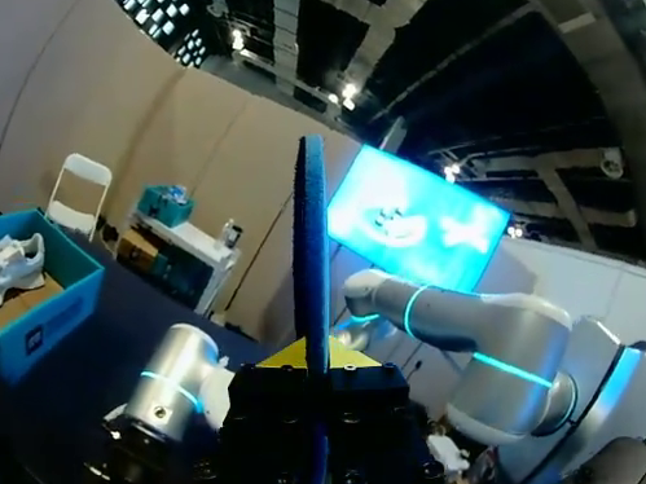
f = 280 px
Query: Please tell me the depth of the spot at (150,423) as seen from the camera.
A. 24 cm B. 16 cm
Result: A
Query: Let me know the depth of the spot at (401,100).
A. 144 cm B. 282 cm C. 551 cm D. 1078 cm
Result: C
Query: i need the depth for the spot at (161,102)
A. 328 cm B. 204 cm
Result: B
